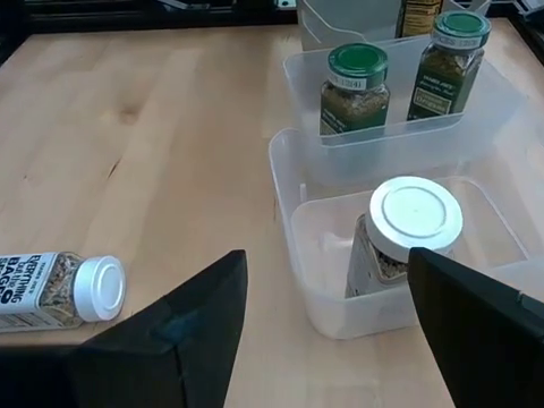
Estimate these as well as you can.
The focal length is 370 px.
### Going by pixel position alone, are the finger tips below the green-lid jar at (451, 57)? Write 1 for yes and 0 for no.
1

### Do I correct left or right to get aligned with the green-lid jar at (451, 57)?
right

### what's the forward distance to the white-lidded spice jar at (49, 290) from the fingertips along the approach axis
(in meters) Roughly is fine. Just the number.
0.11

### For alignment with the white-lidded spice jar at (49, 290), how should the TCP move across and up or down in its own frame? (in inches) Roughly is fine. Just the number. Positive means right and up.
-7, -3

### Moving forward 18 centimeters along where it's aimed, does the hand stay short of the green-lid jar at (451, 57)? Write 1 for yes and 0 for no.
1

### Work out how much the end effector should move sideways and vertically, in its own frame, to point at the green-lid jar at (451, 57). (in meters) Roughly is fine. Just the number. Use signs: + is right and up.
0.12, 0.06

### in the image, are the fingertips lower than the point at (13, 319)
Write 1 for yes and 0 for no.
0

